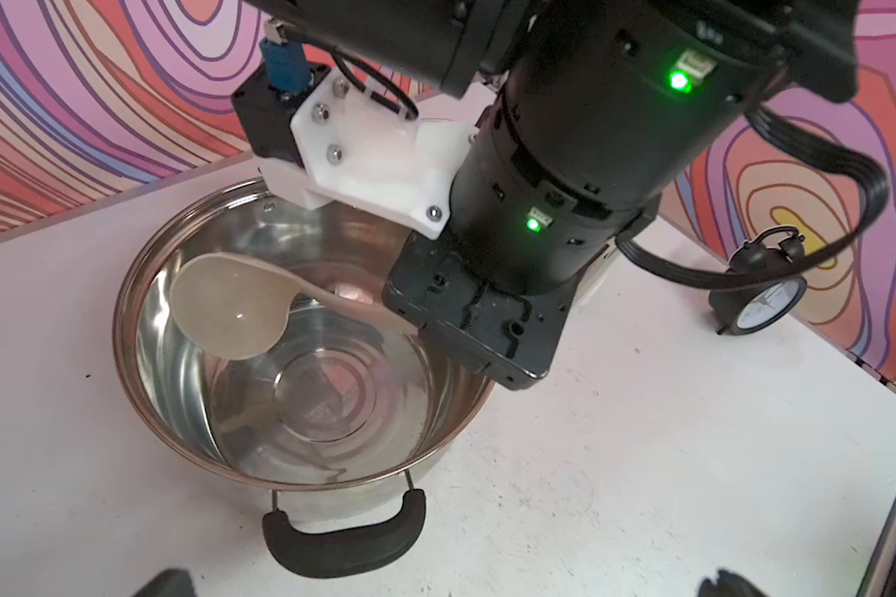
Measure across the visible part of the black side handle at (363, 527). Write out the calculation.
Real size: about 8.1 cm
Edge pixels: (265, 540), (424, 520)
Size in the image = sqrt((424 - 265)^2 + (540 - 520)^2) = 160 px
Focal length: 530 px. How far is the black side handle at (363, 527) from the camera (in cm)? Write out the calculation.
Distance = focal length * real size / size in the image = 530 * 8.1 / 160 = 26.8 cm
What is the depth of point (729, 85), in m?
0.116
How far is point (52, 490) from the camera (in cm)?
37.0
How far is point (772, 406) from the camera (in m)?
0.530
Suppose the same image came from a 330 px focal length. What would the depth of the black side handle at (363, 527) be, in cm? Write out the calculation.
Distance = focal length * real size / size in the image = 330 * 8.1 / 160 = 16.7 cm
